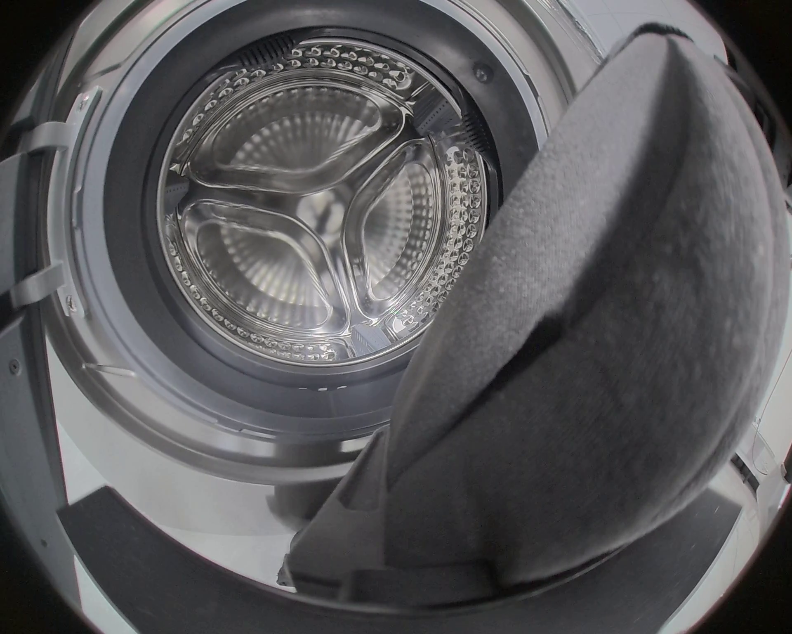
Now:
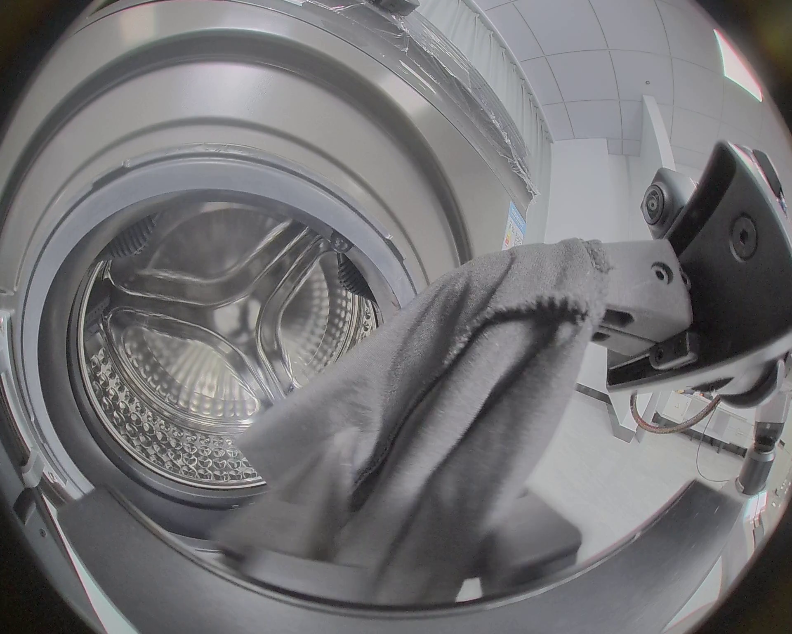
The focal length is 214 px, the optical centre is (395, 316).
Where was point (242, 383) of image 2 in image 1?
[318, 286]
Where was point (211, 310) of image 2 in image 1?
[295, 203]
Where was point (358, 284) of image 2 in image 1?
[481, 136]
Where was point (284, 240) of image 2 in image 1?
[374, 143]
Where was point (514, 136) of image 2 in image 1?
out of view
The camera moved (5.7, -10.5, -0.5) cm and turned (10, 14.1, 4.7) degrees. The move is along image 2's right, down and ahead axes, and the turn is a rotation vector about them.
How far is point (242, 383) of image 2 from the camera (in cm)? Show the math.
In image 1: (318, 286)
Lens distortion: too large to triangulate
Depth ≈ 34.5 cm
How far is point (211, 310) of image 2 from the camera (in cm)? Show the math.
In image 1: (295, 203)
Lens distortion: too large to triangulate
Depth ≈ 28.5 cm
